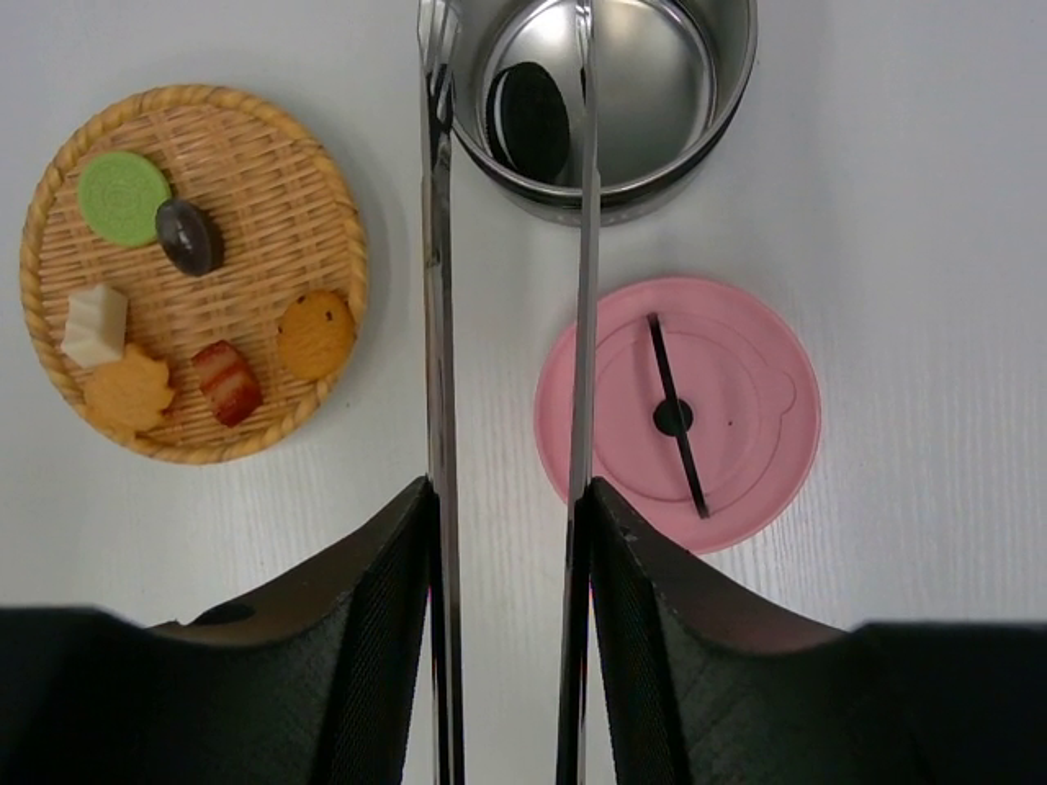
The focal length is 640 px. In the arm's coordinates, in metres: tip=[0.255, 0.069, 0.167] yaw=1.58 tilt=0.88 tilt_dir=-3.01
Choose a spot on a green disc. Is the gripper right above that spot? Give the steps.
Green disc: at (121, 188)
Going straight down, the gripper lands at: (556, 443)
Error right in the picture ≈ -0.207 m
Error up in the picture ≈ 0.119 m
Picture right, in the arm's axes = (cos(yaw), sin(yaw)) = (cos(1.58), sin(1.58)) = (-0.009, 1.000)
Picture up, in the arm's axes = (-sin(yaw), cos(yaw)) = (-1.000, -0.009)
Move = error right * picture right + error up * picture up = -0.207 * (-0.009, 1.000) + 0.119 * (-1.000, -0.009) = (-0.117, -0.208) m
New position = tip + move = (0.255, 0.069) + (-0.117, -0.208) = (0.138, -0.139) m
Length of the move = sqrt((-0.117)^2 + (-0.208)^2) = 0.239 m
Lined up (within 0.02 m)? 0.239 >= 0.02, so no
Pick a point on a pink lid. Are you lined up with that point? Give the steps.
Pink lid: at (743, 375)
Going straight down, the gripper lands at: (556, 443)
Error right in the picture ≈ 0.080 m
Error up in the picture ≈ 0.030 m
Picture right, in the arm's axes = (cos(yaw), sin(yaw)) = (cos(1.58), sin(1.58)) = (-0.009, 1.000)
Picture up, in the arm's axes = (-sin(yaw), cos(yaw)) = (-1.000, -0.009)
Move = error right * picture right + error up * picture up = 0.080 * (-0.009, 1.000) + 0.030 * (-1.000, -0.009) = (-0.031, 0.080) m
New position = tip + move = (0.255, 0.069) + (-0.031, 0.080) = (0.224, 0.149) m
Length of the move = sqrt((-0.031)^2 + 0.080^2) = 0.086 m
Lined up (within 0.02 m)? 0.086 >= 0.02, so no
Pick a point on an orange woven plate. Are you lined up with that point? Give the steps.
Orange woven plate: at (234, 156)
Going straight down, the gripper lands at: (556, 443)
Error right in the picture ≈ -0.154 m
Error up in the picture ≈ 0.134 m
Picture right, in the arm's axes = (cos(yaw), sin(yaw)) = (cos(1.58), sin(1.58)) = (-0.009, 1.000)
Picture up, in the arm's axes = (-sin(yaw), cos(yaw)) = (-1.000, -0.009)
Move = error right * picture right + error up * picture up = -0.154 * (-0.009, 1.000) + 0.134 * (-1.000, -0.009) = (-0.133, -0.155) m
New position = tip + move = (0.255, 0.069) + (-0.133, -0.155) = (0.122, -0.086) m
Length of the move = sqrt((-0.133)^2 + (-0.155)^2) = 0.204 m
Lined up (within 0.02 m)? 0.204 >= 0.02, so no
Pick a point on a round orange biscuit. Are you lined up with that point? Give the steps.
Round orange biscuit: at (318, 327)
Going straight down, the gripper lands at: (556, 443)
Error right in the picture ≈ -0.107 m
Error up in the picture ≈ 0.051 m
Picture right, in the arm's axes = (cos(yaw), sin(yaw)) = (cos(1.58), sin(1.58)) = (-0.009, 1.000)
Picture up, in the arm's axes = (-sin(yaw), cos(yaw)) = (-1.000, -0.009)
Move = error right * picture right + error up * picture up = -0.107 * (-0.009, 1.000) + 0.051 * (-1.000, -0.009) = (-0.050, -0.107) m
New position = tip + move = (0.255, 0.069) + (-0.050, -0.107) = (0.205, -0.038) m
Length of the move = sqrt((-0.050)^2 + (-0.107)^2) = 0.118 m
Lined up (within 0.02 m)? 0.118 >= 0.02, so no
